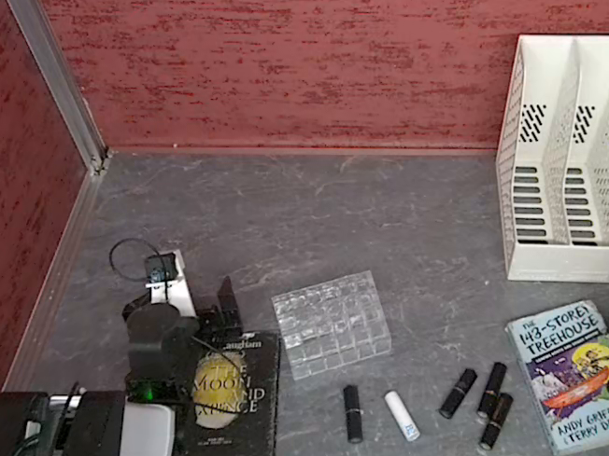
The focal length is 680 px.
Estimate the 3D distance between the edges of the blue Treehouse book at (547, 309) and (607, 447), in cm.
20.5
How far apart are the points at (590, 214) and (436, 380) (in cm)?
40.9
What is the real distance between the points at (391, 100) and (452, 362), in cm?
47.0
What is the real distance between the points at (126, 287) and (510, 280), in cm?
59.6
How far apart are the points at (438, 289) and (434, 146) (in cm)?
32.9
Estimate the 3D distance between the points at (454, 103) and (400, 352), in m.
0.454
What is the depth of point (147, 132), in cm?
124.2
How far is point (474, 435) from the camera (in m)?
0.905
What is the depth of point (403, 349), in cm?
98.7
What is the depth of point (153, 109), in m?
1.201
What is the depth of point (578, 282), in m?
1.063
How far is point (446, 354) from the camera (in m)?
0.984
